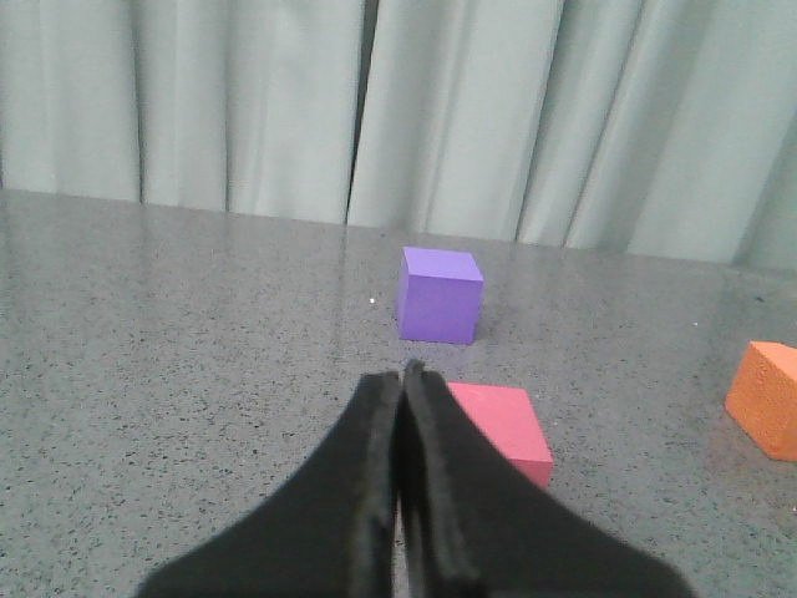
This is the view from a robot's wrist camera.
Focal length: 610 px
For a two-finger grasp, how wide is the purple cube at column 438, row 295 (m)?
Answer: 0.07 meters
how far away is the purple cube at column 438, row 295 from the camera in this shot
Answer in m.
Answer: 0.49 meters
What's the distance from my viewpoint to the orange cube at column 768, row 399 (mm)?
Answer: 428 millimeters
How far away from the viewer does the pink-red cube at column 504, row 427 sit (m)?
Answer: 0.32 meters
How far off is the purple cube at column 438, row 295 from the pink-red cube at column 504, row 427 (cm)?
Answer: 19 centimeters
